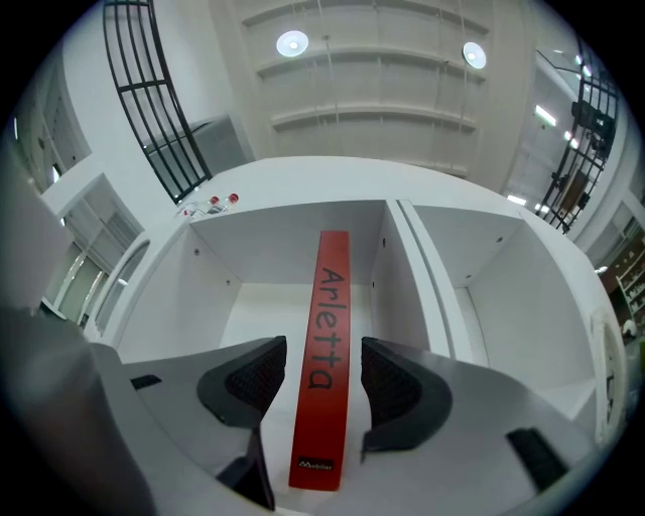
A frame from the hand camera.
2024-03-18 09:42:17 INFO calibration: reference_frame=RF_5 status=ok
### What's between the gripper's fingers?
A long red box-like object

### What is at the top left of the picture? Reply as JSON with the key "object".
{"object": "black metal grid"}

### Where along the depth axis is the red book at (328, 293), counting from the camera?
14.3 centimeters.

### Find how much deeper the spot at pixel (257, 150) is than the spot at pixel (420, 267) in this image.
262.8 centimeters.

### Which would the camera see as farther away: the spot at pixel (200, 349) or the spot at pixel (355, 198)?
The spot at pixel (200, 349).

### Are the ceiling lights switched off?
No, they're on.

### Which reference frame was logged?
The logged reference frame was RF_5.

